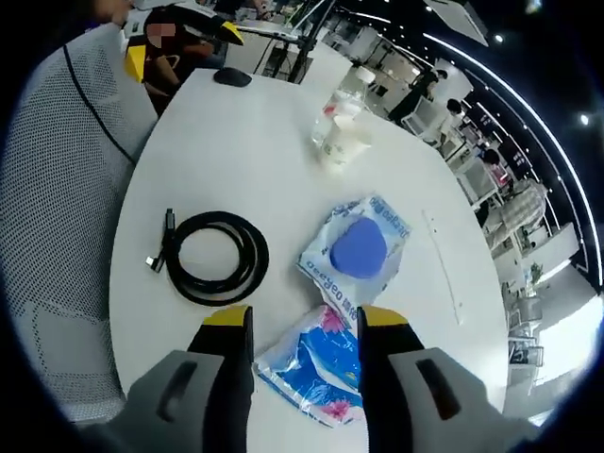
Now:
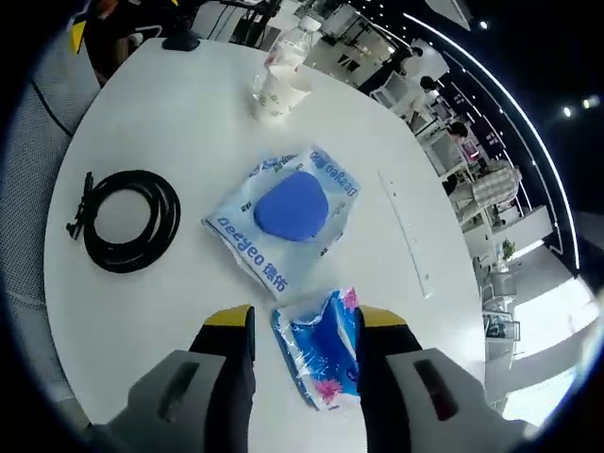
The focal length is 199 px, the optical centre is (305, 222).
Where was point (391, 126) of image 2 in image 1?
[431, 164]
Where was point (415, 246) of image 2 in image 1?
[452, 278]
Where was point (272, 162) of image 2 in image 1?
[340, 209]
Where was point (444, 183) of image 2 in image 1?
[476, 211]
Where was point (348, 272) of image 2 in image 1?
[400, 303]
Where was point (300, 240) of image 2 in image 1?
[366, 278]
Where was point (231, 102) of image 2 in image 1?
[295, 146]
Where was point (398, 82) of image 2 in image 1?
[427, 107]
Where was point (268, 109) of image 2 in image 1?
[332, 158]
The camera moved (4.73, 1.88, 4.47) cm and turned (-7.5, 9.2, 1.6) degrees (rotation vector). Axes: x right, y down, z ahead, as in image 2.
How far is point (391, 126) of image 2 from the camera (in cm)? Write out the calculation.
In image 1: (431, 164)
Lens distortion: too large to triangulate
Depth by eye ≈ 66.0 cm
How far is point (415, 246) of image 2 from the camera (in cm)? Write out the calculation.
In image 1: (452, 278)
Lens distortion: too large to triangulate
Depth by eye ≈ 38.0 cm
